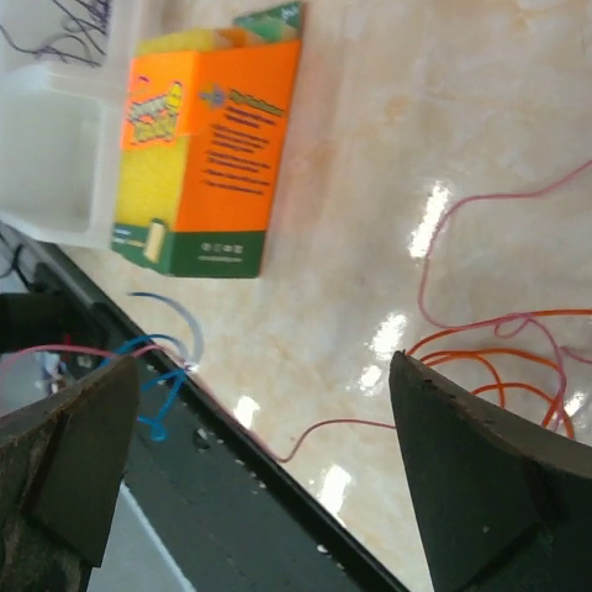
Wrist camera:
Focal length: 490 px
What is the remaining forward travel for the fingers to reach the orange-green box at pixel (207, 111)?
A) 15.0 cm
B) 25.6 cm
A)
In gripper-forward terms, how far away is the white divided tray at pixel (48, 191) from the tips?
A) 31.1 cm
B) 50.8 cm
C) 135.8 cm
D) 83.1 cm
A)
Within 5 cm, is the end effector aimed at the orange-green box?
A) No
B) Yes
B)
Estimate the left/right move needed to align the gripper with the white divided tray.
A) left by 22.3 cm
B) right by 22.3 cm
A)
